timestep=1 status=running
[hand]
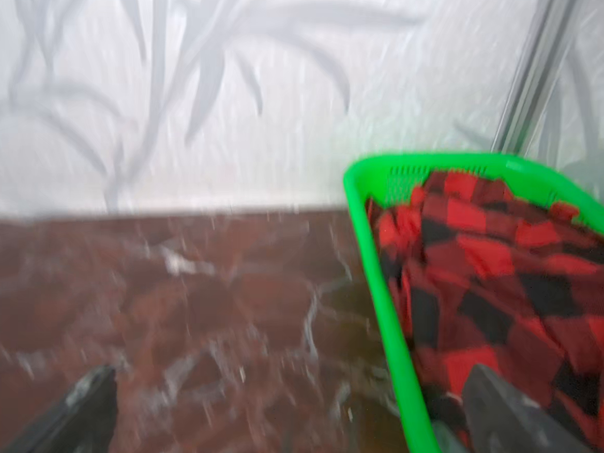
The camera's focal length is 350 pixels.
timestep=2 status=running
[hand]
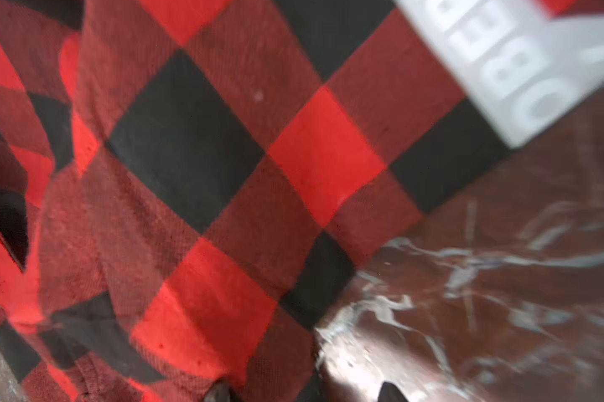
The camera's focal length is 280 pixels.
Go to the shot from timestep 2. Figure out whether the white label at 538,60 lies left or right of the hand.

right

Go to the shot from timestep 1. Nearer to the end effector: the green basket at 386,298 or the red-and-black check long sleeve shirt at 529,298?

the green basket

